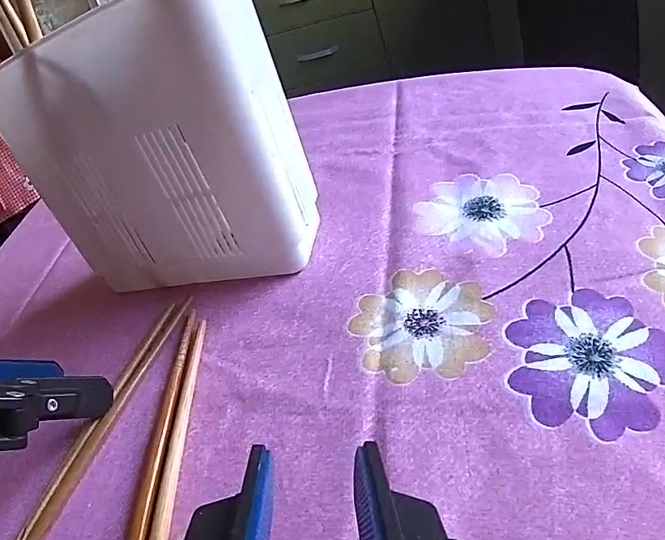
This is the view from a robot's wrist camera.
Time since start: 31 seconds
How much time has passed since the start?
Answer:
31 seconds have passed since the start.
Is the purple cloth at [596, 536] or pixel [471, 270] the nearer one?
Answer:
purple cloth at [596, 536]
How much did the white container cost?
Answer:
I can't tell the container's price from a photo.
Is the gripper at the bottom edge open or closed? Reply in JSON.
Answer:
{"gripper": "open"}
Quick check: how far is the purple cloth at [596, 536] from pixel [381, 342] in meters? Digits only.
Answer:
0.118
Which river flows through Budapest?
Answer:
The Danube flows through Budapest.
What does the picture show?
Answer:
A robot gripper is over a pinkish-purple cloth with printed flowers, near a white slotted container and some wooden chopsticks.
